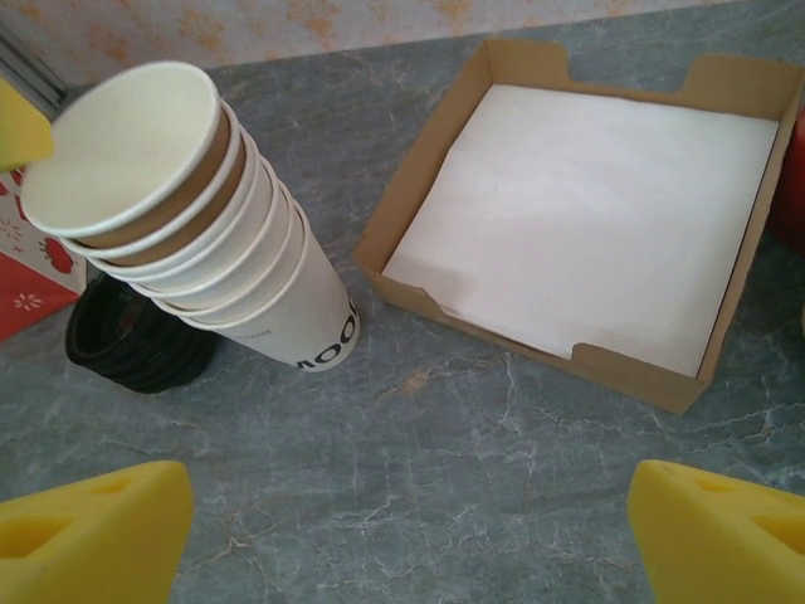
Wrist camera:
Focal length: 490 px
- Which way, right or left, should you tell someone standing in front of the camera and facing it to turn so the gift bag at (43, 277) is straight ahead?
- Right.
- Suppose two copies of the gift bag at (43, 277) slid sideways at the same speed in opposite directions. Which way, left or right, is the one that exits the photo last going?
- Right.
